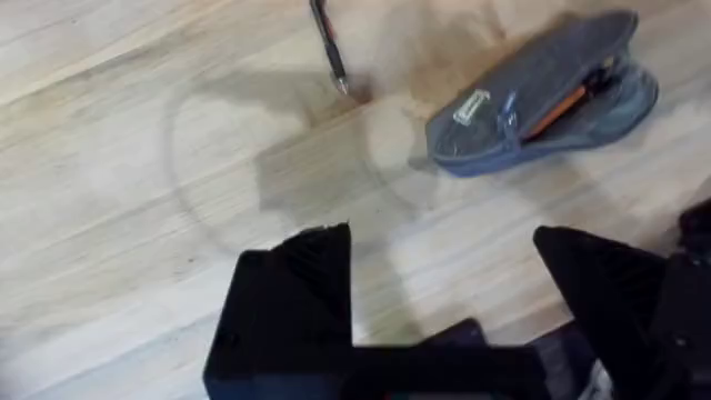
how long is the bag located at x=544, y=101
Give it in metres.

0.231 m

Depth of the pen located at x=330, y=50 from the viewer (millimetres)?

411 mm

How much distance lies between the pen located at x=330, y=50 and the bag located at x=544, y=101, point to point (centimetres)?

21.4 cm

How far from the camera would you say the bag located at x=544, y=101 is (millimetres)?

381 mm

